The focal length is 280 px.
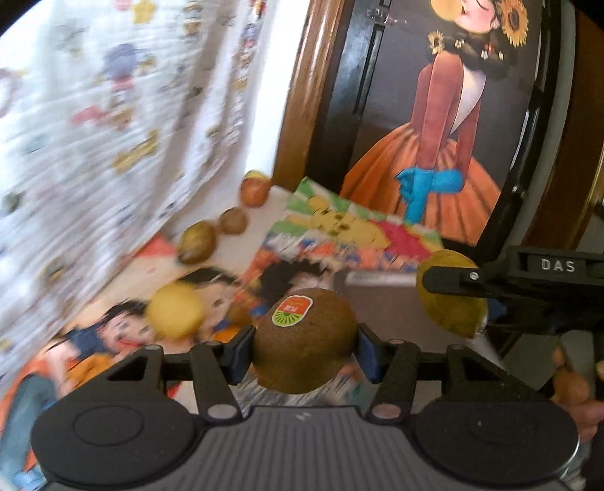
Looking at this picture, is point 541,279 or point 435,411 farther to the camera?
point 541,279

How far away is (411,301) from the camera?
15.41 inches

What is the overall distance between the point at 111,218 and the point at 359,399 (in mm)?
297

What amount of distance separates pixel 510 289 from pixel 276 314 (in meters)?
0.122

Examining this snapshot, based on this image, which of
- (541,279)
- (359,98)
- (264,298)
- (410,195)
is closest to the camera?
(541,279)

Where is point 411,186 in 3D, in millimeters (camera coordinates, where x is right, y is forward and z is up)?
(353, 855, 248)

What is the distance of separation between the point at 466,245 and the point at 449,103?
1.779ft

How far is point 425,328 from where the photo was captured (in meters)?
0.349

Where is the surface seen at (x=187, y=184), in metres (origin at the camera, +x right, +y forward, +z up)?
(-0.165, 0.361, 0.109)

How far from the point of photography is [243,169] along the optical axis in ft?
2.055

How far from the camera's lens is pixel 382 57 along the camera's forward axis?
25.33 inches

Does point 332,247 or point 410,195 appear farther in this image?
point 410,195

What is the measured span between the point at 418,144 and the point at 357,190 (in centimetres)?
25.8

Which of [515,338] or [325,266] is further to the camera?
[515,338]

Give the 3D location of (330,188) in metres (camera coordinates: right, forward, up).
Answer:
(0.085, 0.880, 0.235)

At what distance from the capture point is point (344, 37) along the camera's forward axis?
24.13 inches

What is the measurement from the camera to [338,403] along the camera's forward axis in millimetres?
235

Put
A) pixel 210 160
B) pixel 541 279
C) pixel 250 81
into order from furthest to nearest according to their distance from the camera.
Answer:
pixel 250 81, pixel 210 160, pixel 541 279

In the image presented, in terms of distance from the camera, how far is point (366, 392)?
9.54 inches

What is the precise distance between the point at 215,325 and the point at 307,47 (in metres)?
0.580

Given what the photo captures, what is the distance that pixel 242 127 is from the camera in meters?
0.541

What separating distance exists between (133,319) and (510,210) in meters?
1.196

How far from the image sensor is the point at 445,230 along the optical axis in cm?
93.5
